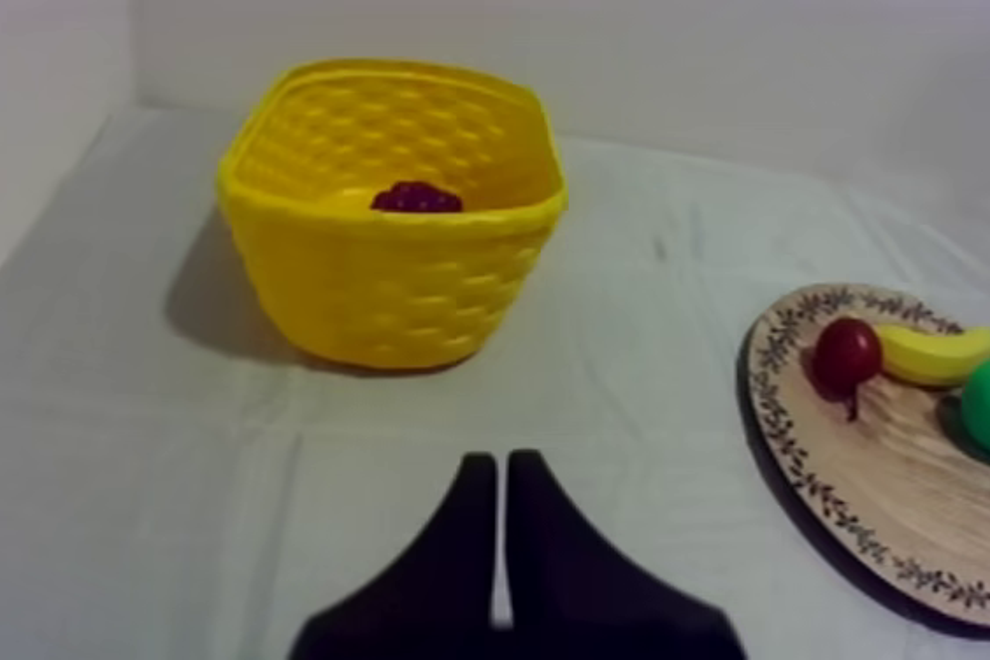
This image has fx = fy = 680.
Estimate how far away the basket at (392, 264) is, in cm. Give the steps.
Real span ≈ 17.6 cm
Edge pixels: (223, 215), (560, 215)
Apparent span = 560 - 223 = 337 px
Depth = focal length * real span / apparent span = 680 * 17.6 / 337 = 35.5 cm
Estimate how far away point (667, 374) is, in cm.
43.2
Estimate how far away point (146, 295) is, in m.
0.425
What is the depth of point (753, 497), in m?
0.361
